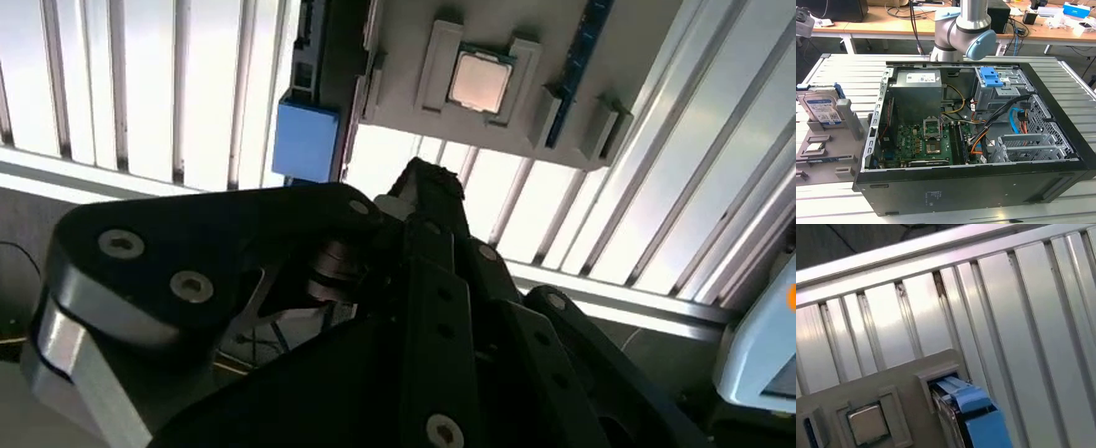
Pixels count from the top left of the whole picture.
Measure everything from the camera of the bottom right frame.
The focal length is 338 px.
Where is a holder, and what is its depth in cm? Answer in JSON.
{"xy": [815, 411], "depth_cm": 31.8}
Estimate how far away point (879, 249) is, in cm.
34.2
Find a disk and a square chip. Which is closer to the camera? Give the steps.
Disk: pixel (980, 425), depth ≈ 18.1 cm
Square chip: pixel (866, 425), depth ≈ 32.0 cm
Comparison: 18.1 < 32.0
Closer to the camera: disk
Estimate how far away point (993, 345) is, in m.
0.34
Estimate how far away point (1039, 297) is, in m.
0.34
